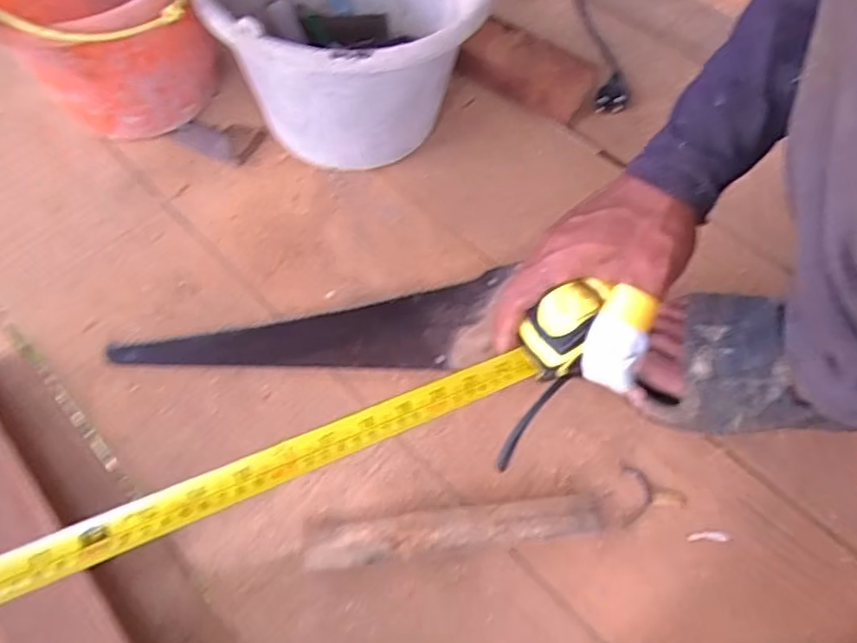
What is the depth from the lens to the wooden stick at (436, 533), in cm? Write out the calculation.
Opposite edges: (305, 548), (602, 515)
Actual span across the line of sight ≈ 23.3 cm
Span in the image = sqrt((602 - 305)^2 + (548 - 515)^2) = 299 px
Focal length ≈ 620 px
Distance from the camera = focal length * actual span / span in the image = 620 * 23.3 / 299 = 48.3 cm
